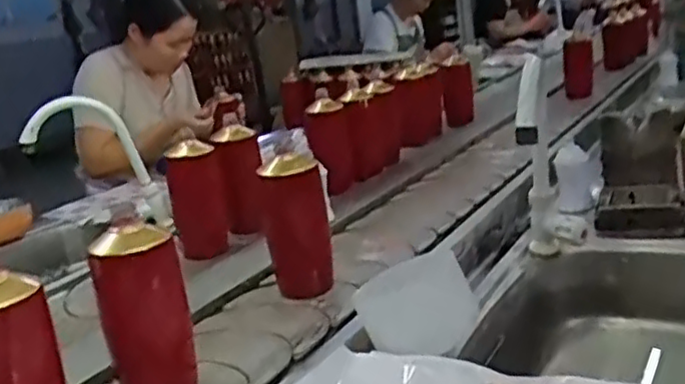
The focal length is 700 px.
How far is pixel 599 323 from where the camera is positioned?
0.947 meters

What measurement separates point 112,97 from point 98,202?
0.956ft

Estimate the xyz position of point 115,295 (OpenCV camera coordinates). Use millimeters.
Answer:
(-217, 99, 668)

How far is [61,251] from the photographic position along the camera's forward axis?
1.408 meters

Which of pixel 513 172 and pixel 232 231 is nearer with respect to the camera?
pixel 232 231

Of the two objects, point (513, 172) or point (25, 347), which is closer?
point (25, 347)

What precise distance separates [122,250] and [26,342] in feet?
0.395

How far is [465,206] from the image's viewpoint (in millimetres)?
1270

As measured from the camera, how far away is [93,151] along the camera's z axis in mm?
1819

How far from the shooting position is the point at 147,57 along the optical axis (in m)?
1.878

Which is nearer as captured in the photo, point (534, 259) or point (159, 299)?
point (159, 299)

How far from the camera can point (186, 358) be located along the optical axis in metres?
0.703

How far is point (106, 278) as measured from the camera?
663 millimetres

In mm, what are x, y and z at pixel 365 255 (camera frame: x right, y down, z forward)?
(35, 98, 1078)

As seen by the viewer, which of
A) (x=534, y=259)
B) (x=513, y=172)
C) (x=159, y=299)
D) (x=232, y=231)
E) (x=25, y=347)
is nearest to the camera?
(x=25, y=347)

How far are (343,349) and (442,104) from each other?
4.852 feet

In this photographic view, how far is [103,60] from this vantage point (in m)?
1.793

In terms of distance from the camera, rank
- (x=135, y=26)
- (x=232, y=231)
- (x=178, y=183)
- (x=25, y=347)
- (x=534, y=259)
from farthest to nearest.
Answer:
(x=135, y=26) → (x=232, y=231) → (x=178, y=183) → (x=534, y=259) → (x=25, y=347)

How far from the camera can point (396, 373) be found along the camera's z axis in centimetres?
69.4

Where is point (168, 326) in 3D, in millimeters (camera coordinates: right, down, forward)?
(-172, 134, 691)

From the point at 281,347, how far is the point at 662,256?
58.0cm

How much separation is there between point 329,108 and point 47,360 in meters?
0.917

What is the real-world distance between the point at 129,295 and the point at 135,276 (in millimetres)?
20
